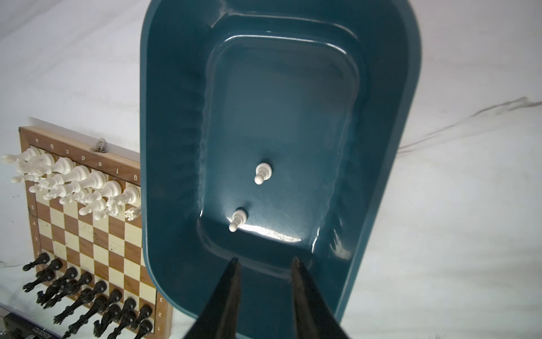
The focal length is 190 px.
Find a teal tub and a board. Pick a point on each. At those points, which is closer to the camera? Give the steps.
Teal tub: pixel (175, 147), depth ≈ 16.6 cm
Board: pixel (88, 235), depth ≈ 25.6 cm
Depths: 16.6 < 25.6
Answer: teal tub
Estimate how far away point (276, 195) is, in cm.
19.0
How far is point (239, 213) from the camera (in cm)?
19.8
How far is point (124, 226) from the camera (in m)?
0.24
